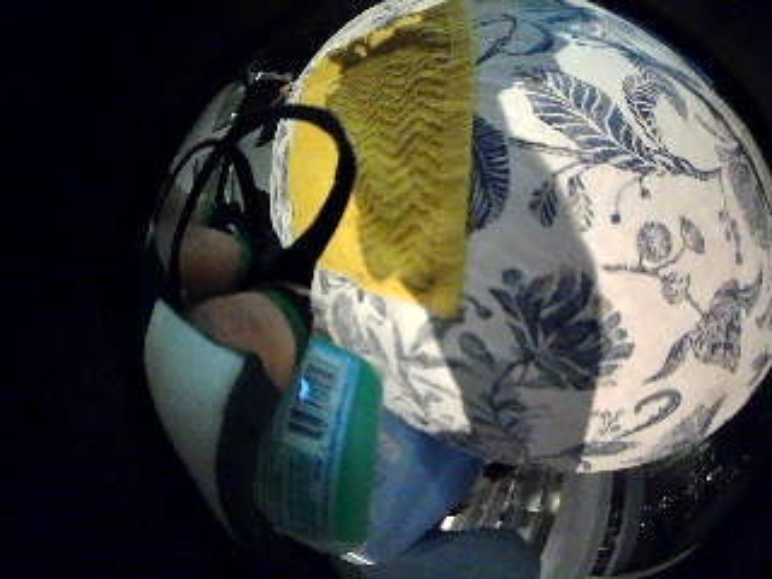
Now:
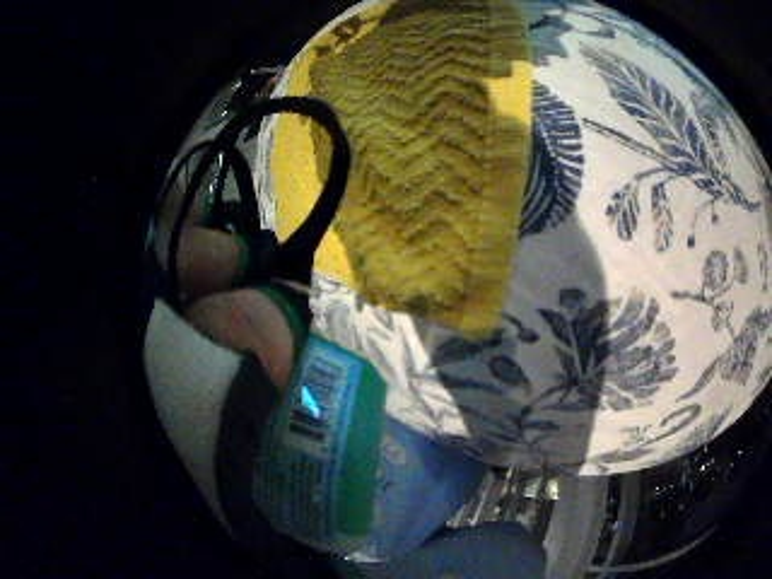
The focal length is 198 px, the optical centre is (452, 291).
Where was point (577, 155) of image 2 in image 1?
[504, 168]
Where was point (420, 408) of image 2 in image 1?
[410, 395]
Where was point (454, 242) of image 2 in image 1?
[423, 239]
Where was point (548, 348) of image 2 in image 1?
[502, 323]
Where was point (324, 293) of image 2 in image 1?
[331, 288]
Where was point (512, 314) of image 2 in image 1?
[469, 294]
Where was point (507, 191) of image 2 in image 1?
[456, 203]
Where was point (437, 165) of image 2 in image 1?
[412, 186]
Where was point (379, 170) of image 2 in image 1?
[375, 189]
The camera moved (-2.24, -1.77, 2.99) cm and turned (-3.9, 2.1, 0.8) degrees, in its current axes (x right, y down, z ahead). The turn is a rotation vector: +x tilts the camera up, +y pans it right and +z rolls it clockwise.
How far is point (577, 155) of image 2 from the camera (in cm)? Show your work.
In image 1: (504, 168)
Lens distortion: too large to triangulate
Depth ≈ 5.0 cm
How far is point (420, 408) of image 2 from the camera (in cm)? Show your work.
In image 1: (410, 395)
Lens distortion: too large to triangulate
Depth ≈ 18.6 cm
